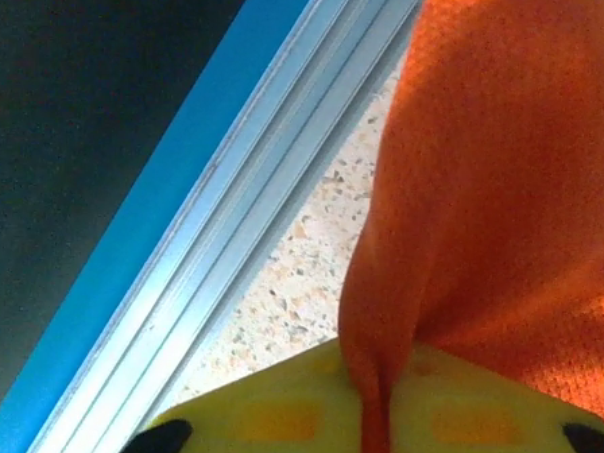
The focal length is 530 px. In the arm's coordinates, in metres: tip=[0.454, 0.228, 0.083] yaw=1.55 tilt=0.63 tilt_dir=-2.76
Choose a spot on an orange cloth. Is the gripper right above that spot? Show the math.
Orange cloth: at (581, 227)
Spot straight below the gripper: (439, 309)
Error right in the picture ≈ 0.035 m
Error up in the picture ≈ 0.025 m
Picture right, in the arm's axes = (cos(yaw), sin(yaw)) = (cos(1.55), sin(1.55)) = (0.021, 1.000)
Picture up, in the arm's axes = (-sin(yaw), cos(yaw)) = (-1.000, 0.021)
Move = error right × picture right + error up × picture up = 0.035 × (0.021, 1.000) + 0.025 × (-1.000, 0.021) = (-0.024, 0.036) m
Target = tip + move = (0.454, 0.228) + (-0.024, 0.036) = (0.430, 0.264) m
Length of the move = √((-0.024)² + 0.036²) = 0.043 m
Lined up (within 0.02 m)? 0.043 ≥ 0.02, so no
